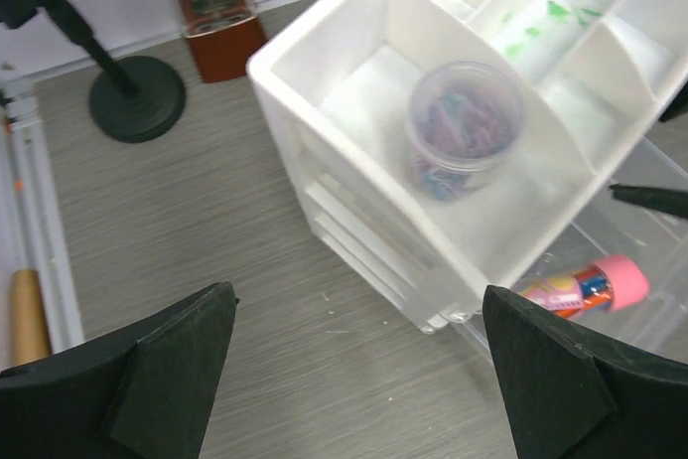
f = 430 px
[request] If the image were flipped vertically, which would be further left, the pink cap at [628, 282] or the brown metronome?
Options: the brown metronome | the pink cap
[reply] the brown metronome
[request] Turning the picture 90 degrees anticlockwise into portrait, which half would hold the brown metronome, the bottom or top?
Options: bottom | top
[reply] bottom
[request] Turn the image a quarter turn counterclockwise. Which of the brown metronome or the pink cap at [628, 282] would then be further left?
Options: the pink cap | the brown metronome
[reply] the brown metronome
